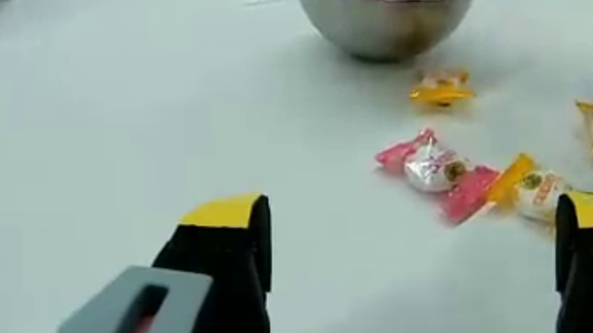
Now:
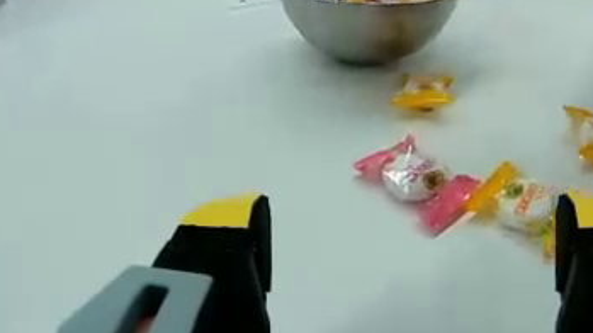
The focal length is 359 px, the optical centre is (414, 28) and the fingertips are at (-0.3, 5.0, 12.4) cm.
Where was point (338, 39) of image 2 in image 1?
[356, 36]
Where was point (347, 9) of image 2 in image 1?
[366, 5]
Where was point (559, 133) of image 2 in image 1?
[573, 127]
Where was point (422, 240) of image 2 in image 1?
[442, 230]
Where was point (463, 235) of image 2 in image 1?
[482, 225]
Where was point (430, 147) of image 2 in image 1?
[449, 139]
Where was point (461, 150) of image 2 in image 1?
[479, 142]
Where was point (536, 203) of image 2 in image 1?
[553, 193]
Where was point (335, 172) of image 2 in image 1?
[353, 166]
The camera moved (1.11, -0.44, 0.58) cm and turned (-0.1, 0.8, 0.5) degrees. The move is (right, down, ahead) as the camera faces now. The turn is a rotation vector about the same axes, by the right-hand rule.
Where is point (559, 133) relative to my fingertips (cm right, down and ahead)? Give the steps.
In image 1: (573, 127)
Lens distortion: too large to triangulate
Estimated depth ≈ 28.5 cm
Right of the camera ≈ 12.7 cm
Down from the camera ≈ 9.1 cm
Offset = (right, down, depth) - fingertips = (12.7, 9.1, 28.5) - (-0.3, 5.0, 12.4) = (13.0, 4.1, 16.1) cm
Between the fingers? no
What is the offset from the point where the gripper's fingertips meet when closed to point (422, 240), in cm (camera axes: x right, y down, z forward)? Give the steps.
In image 1: (442, 230)
Lens distortion: too large to triangulate
Estimated depth ≈ 18.2 cm
Right of the camera ≈ 0.5 cm
Down from the camera ≈ 12.2 cm
Offset = (right, down, depth) - fingertips = (0.5, 12.2, 18.2) - (-0.3, 5.0, 12.4) = (0.8, 7.2, 5.8) cm
Between the fingers? no
